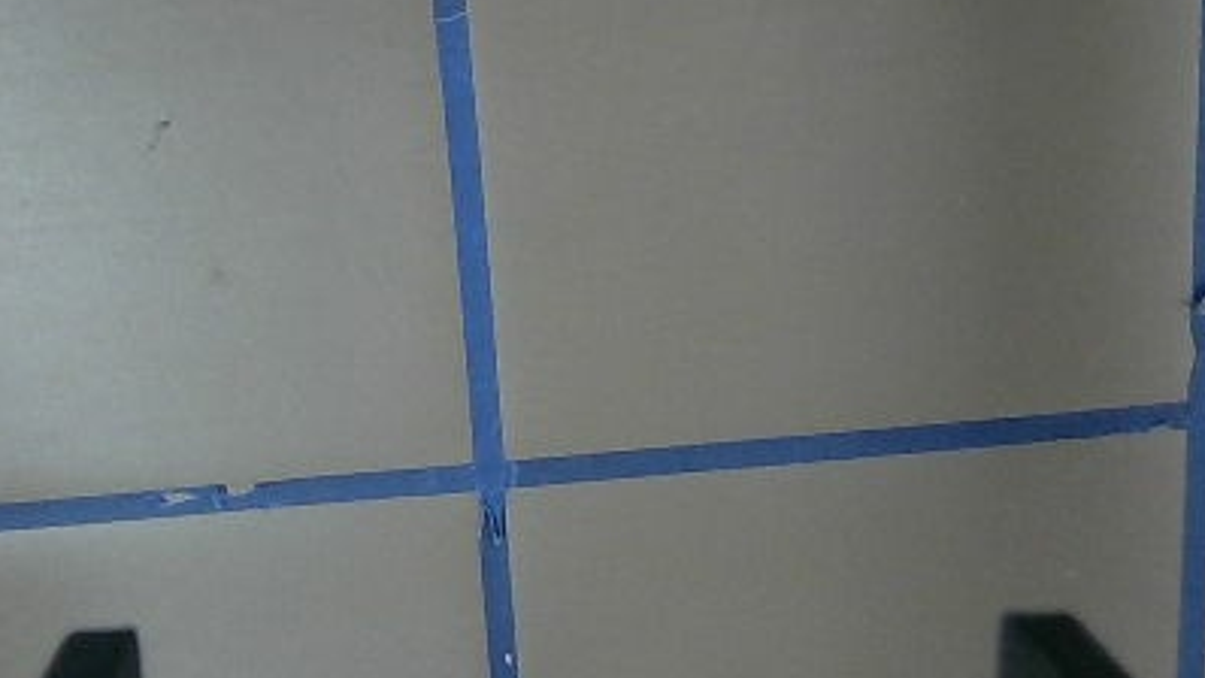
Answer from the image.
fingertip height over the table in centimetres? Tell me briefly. The tips are 29.3 centimeters up.
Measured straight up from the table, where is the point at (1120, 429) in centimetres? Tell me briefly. It's 0.0 centimeters up.
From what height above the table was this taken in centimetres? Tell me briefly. The camera is at 43.5 centimeters.
